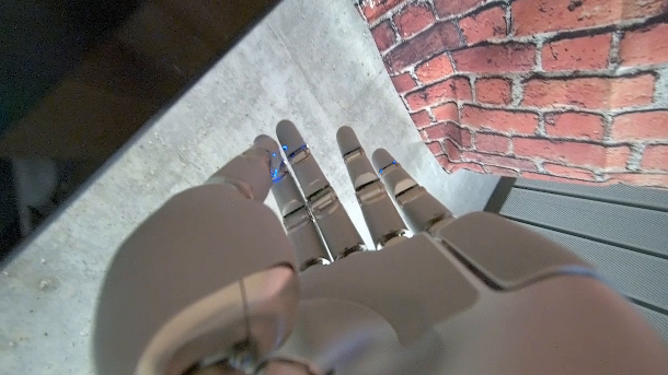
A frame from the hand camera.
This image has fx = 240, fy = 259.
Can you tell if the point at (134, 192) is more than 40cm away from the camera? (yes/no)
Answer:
yes
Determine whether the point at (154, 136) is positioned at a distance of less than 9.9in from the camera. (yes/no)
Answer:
no
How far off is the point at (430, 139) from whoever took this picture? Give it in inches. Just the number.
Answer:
33.9
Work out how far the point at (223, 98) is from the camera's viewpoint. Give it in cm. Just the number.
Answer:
56.9
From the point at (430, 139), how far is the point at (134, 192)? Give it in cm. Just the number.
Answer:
85.5
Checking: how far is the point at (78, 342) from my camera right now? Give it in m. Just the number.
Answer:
0.482
